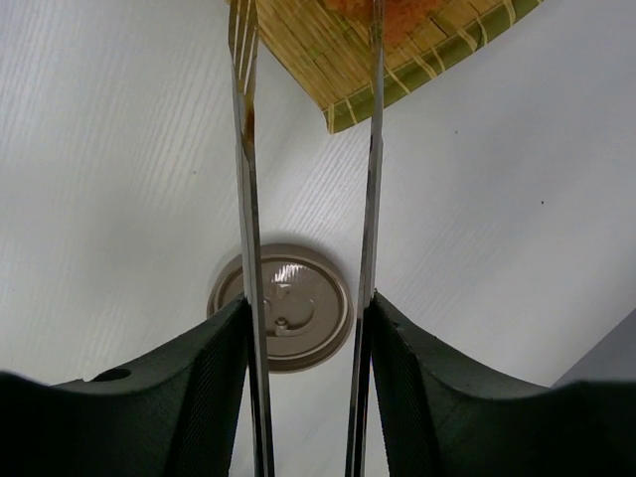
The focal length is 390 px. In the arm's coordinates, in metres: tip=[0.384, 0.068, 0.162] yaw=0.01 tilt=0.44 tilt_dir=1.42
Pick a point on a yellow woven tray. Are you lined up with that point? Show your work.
Yellow woven tray: pixel (321, 47)
Spot straight below the gripper: (296, 184)
Offset right in the picture ≈ 0.015 m
Offset up in the picture ≈ 0.089 m
Picture right, in the arm's axes = (cos(yaw), sin(yaw)) = (cos(0.01), sin(0.01)) = (1.000, 0.010)
Picture up, in the arm's axes = (-sin(yaw), cos(yaw)) = (-0.010, 1.000)
Move = offset right × picture right + offset up × picture up = 0.015 × (1.000, 0.010) + 0.089 × (-0.010, 1.000) = (0.014, 0.089) m
New position = tip + move = (0.384, 0.068) + (0.014, 0.089) = (0.398, 0.157) m
Distance to move = √(0.014² + 0.089²) = 0.090 m
Lined up (within 0.02 m)? 0.090 ≥ 0.02, so no
